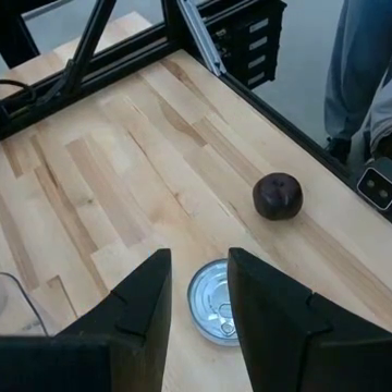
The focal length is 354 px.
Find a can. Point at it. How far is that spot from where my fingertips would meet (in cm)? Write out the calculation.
Where the fingertips would meet: at (201, 261), depth ≈ 11.0 cm
Can: at (215, 317), depth ≈ 35.0 cm
Ahead = object depth - fingertip depth = 35.0 - 11.0 = 24.0 cm
Right of the fingertips ≈ 3.6 cm
Down from the fingertips ≈ 9.8 cm
Total distance = √(ahead² + right² + down²) = √(24.0² + 3.6² + 9.8²) = 26.2 cm
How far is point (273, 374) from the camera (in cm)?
7.3
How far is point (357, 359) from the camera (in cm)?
4.7
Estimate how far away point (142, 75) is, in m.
0.62
